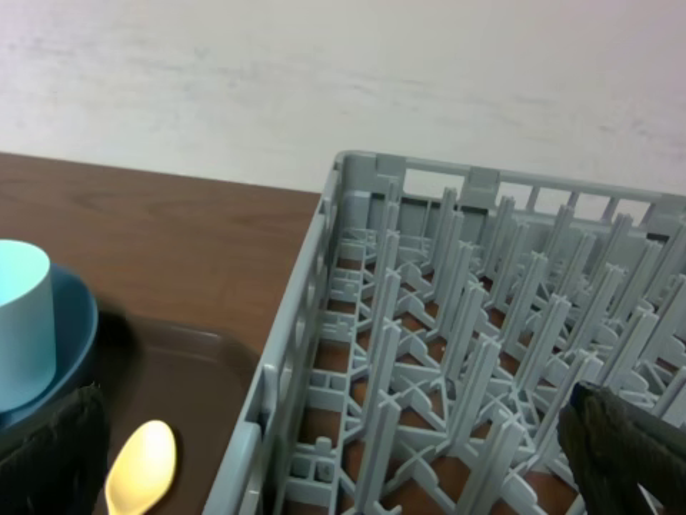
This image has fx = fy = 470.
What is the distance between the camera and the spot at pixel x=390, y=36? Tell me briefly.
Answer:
About 51.0 cm from the camera.
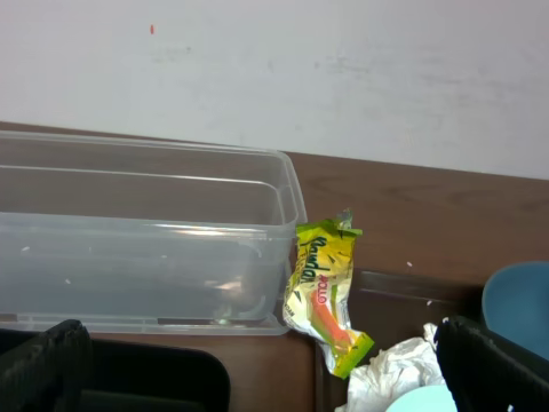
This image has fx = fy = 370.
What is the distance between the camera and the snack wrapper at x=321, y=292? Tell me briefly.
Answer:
About 26.7 cm from the camera.
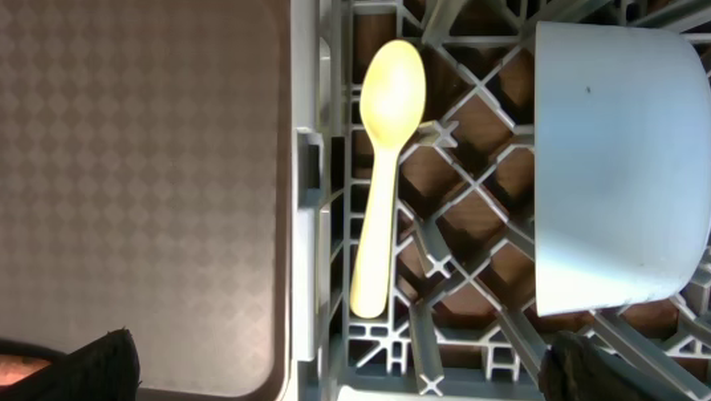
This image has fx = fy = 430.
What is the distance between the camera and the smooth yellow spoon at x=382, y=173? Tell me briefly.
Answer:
About 23.3 cm from the camera.
